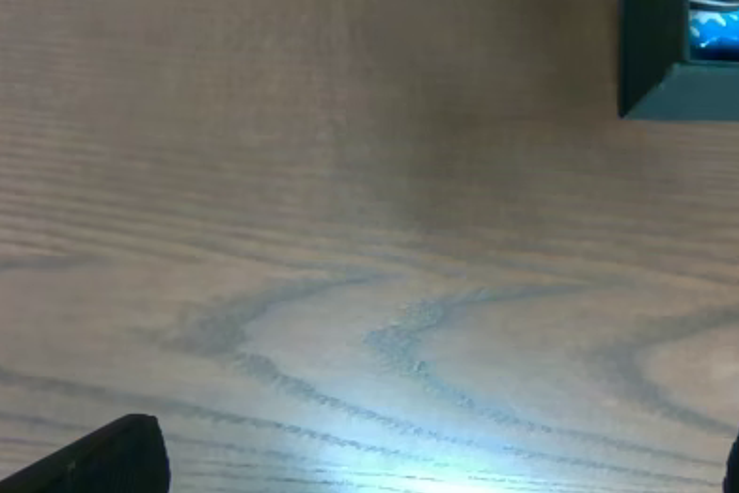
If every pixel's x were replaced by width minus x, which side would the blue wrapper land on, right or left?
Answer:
left
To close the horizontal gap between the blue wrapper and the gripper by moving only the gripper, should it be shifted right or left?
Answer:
right
